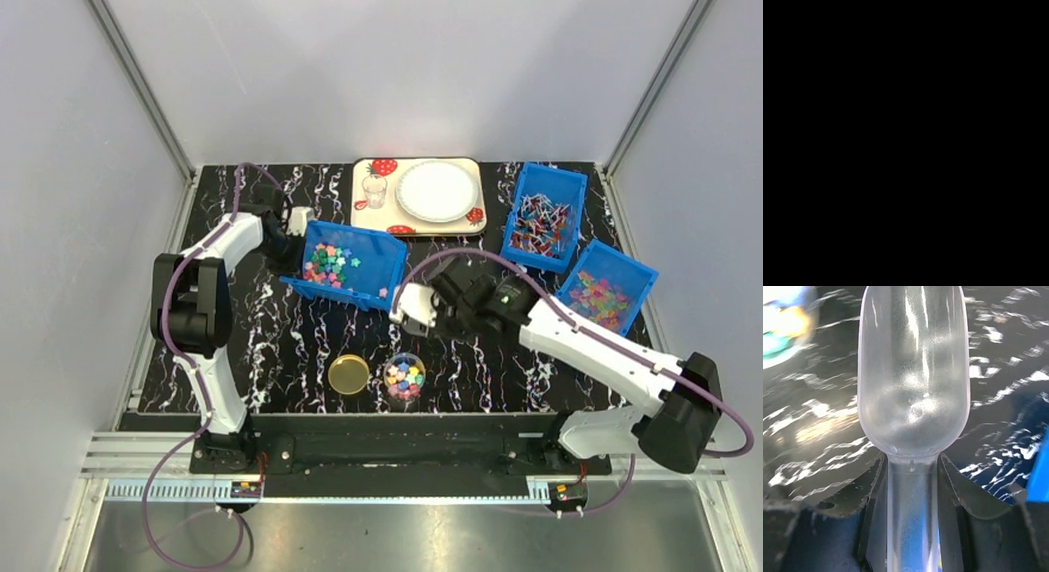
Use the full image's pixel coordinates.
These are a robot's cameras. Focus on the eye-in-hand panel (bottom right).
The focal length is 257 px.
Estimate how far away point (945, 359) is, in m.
0.131
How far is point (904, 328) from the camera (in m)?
0.128
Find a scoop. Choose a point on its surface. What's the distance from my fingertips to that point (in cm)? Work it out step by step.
Where the fingertips would meet: pixel (913, 456), depth ~ 14.9 cm
Scoop: pixel (913, 361), depth ~ 12.9 cm
Ahead = object depth - fingertip depth = 12.9 - 14.9 = -2.0 cm
Right of the fingertips ~ 0.1 cm
Down from the fingertips ~ -5.0 cm
Straight-line distance = sqrt(ahead**2 + right**2 + down**2) = sqrt((-2.0)**2 + 0.1**2 + (-5.0)**2) = 5.4 cm
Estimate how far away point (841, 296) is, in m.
0.225
